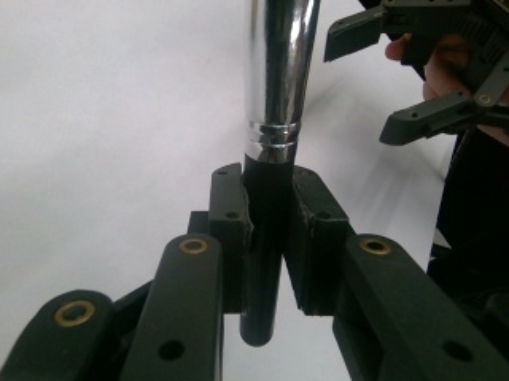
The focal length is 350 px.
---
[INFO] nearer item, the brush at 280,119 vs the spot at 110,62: the brush at 280,119
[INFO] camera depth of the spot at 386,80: 390 millimetres
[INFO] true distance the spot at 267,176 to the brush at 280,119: 15 millimetres
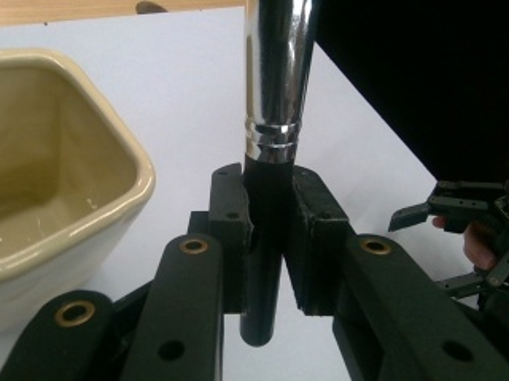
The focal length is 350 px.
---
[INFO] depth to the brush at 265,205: 93 millimetres
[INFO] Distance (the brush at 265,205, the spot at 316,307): 28 millimetres
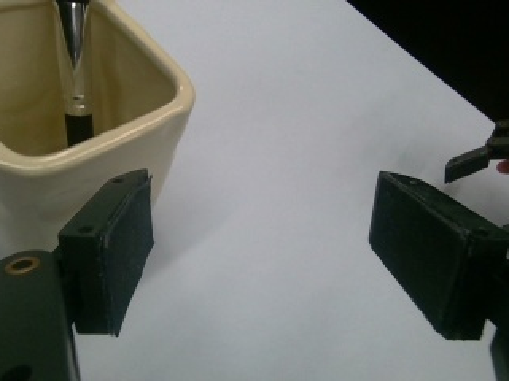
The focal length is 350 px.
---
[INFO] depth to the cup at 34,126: 173 millimetres
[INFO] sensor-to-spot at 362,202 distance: 313 millimetres
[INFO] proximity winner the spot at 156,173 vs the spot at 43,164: the spot at 43,164
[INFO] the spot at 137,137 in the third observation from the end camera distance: 173 millimetres
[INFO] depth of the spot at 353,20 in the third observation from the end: 219 millimetres
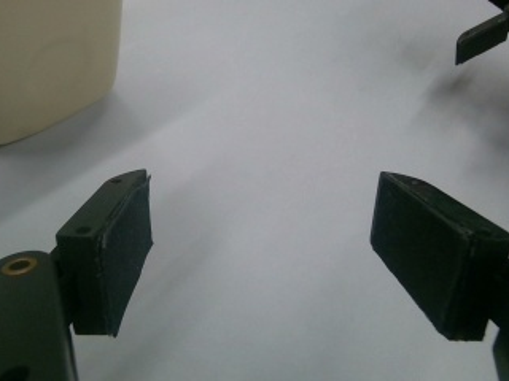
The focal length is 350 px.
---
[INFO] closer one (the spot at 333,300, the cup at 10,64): the cup at 10,64
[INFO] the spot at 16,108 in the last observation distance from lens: 139 millimetres
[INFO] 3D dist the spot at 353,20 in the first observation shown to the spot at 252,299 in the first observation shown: 190 millimetres
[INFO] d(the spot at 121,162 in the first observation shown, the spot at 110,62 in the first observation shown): 61 millimetres
